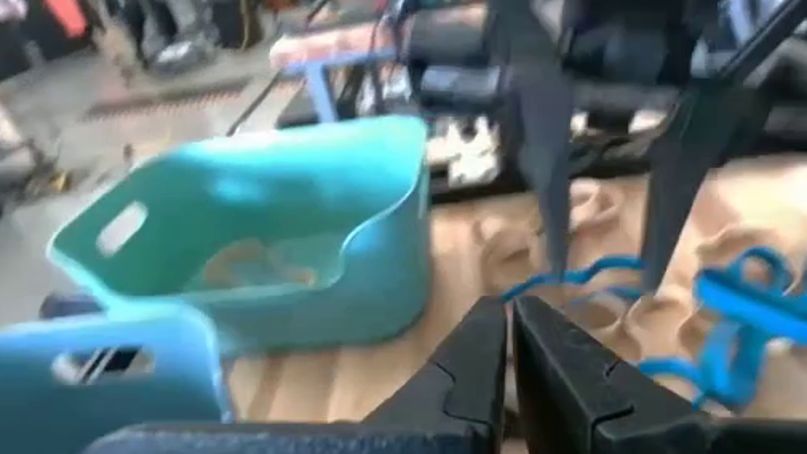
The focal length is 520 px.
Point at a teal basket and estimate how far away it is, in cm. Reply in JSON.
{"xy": [264, 227], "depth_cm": 53.4}
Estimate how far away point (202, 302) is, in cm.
36.4
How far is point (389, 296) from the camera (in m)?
0.375
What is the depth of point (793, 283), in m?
0.371
